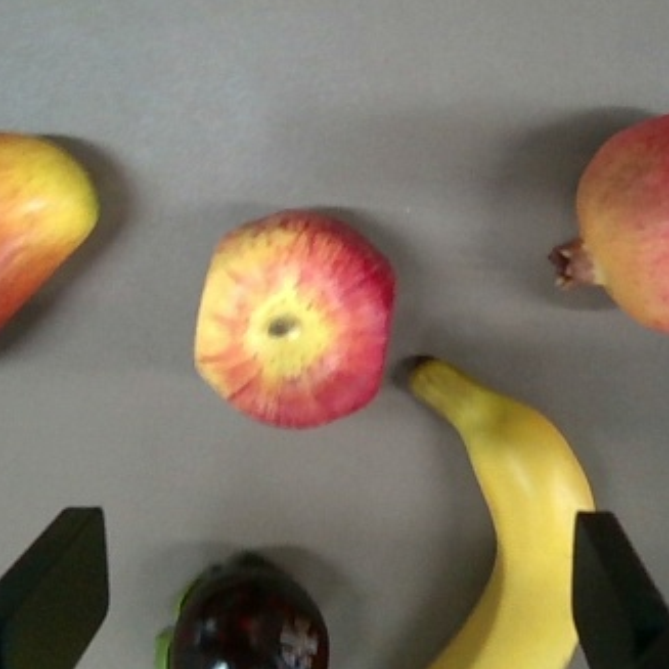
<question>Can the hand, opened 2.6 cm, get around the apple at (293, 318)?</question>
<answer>no</answer>
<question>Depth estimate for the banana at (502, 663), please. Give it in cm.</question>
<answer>28.9</answer>
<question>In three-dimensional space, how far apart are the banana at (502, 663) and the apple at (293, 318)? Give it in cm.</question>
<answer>15.5</answer>
